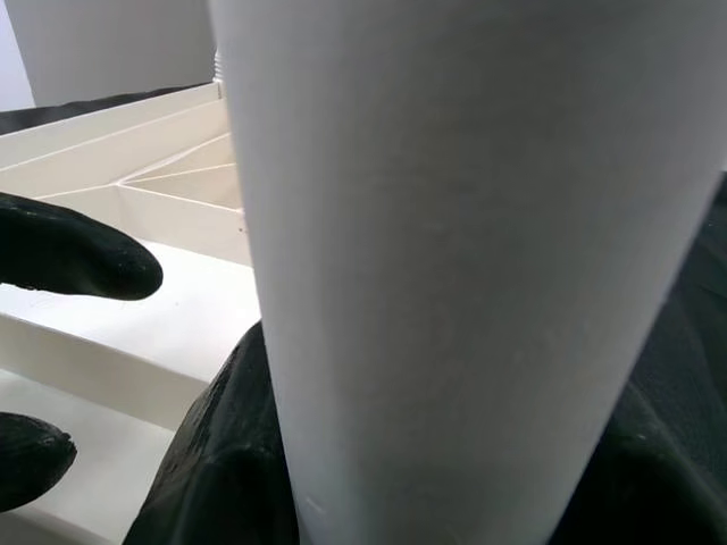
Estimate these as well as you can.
- depth at the spot at (69, 400): 0.18 m.
- the spot at (48, 396) minus the spot at (35, 248) depth: 0.06 m.
- the spot at (13, 396) distance to camera: 0.18 m.
- sensor-to-spot at (696, 61) distance: 0.04 m.
- estimated depth of the spot at (136, 191): 0.30 m.
- the spot at (95, 223) range from camera: 0.13 m.
